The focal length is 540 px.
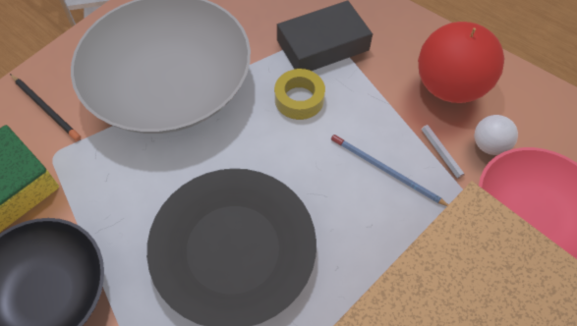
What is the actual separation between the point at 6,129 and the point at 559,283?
49.4 cm

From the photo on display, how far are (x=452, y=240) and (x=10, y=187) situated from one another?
1.254 ft

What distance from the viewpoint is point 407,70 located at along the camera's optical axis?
0.602 meters

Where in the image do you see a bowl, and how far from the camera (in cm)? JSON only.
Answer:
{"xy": [31, 288], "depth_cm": 46.7}

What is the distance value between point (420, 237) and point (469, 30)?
9.08 inches

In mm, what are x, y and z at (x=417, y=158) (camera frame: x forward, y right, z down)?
(543, 128, -5)

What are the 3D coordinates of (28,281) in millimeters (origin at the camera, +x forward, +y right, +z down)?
(470, -230, 105)

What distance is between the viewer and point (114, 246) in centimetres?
49.2

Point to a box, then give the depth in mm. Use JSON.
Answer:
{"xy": [323, 36], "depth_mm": 586}

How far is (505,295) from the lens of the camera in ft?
1.290

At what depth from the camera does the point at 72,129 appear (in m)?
0.548

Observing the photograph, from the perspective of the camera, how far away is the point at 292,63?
59.6cm

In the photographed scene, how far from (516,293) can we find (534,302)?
13 mm

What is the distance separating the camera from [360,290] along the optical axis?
47.6 centimetres

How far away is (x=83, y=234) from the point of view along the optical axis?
0.467 meters

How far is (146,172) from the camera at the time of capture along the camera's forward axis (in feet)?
1.742
